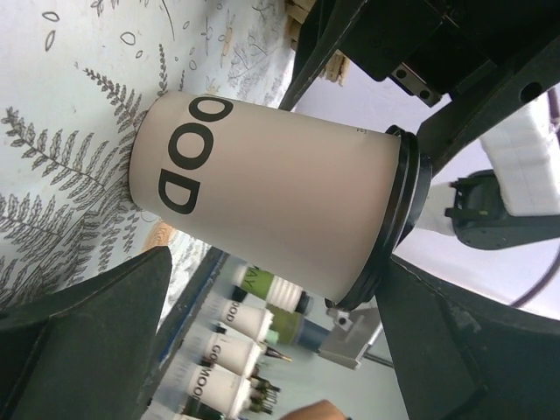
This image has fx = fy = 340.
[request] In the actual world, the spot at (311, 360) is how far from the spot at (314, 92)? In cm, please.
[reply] 269.1 cm
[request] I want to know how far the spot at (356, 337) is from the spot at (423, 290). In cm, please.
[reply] 96.9 cm
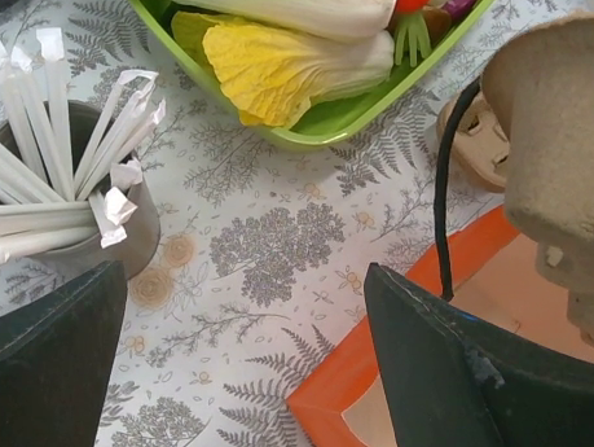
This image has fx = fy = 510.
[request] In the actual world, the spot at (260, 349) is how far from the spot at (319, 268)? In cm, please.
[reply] 9.2 cm
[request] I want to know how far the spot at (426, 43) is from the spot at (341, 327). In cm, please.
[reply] 27.3 cm
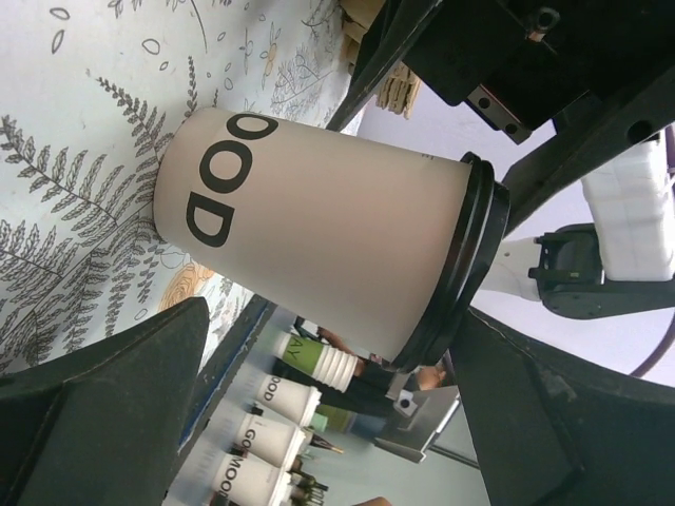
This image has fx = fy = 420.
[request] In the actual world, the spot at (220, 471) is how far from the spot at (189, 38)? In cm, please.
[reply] 75.0 cm
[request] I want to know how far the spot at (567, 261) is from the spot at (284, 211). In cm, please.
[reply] 42.0 cm
